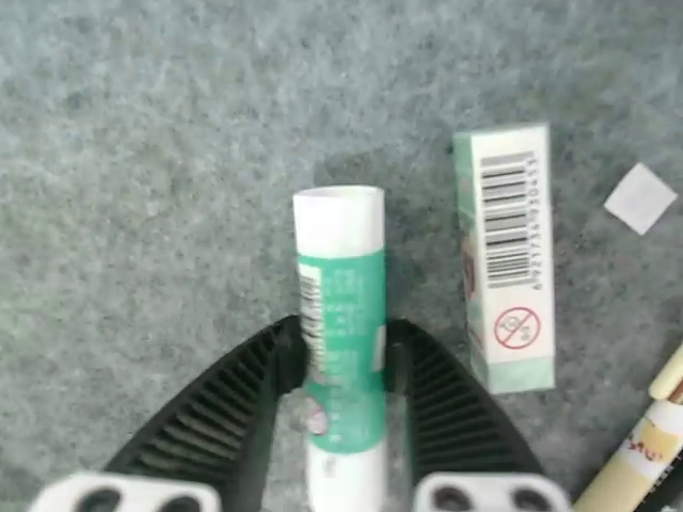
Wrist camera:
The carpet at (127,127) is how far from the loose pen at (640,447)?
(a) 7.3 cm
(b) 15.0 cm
(b) 15.0 cm
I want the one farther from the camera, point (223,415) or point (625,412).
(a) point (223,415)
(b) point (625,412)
(b) point (625,412)
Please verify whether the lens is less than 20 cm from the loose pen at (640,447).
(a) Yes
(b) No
(a) Yes
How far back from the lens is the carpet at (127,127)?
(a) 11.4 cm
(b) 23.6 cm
(a) 11.4 cm
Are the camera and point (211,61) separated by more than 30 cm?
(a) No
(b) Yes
(a) No
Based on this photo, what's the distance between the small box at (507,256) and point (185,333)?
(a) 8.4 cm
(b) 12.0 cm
(a) 8.4 cm
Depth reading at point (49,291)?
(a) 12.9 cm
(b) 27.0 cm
(a) 12.9 cm
